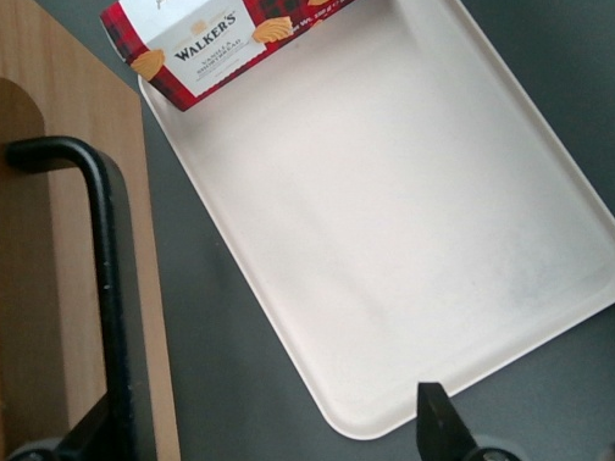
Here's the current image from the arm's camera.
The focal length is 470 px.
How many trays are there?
Just one
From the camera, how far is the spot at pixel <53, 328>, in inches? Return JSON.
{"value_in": 6.1}
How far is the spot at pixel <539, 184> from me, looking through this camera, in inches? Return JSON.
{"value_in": 14.7}
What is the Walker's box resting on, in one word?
Tray
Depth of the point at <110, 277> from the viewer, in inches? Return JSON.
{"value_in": 5.0}
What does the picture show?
A white tray on a dark grey surface with a red tartan Walker's box at its top edge, beside a wooden object with a black bar.
